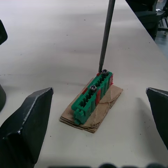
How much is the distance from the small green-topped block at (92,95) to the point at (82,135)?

~1.1 inches

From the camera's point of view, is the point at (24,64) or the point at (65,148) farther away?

the point at (24,64)

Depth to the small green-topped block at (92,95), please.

~3.9 inches

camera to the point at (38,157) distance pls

~3.2 inches

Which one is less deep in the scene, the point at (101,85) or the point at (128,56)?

the point at (101,85)

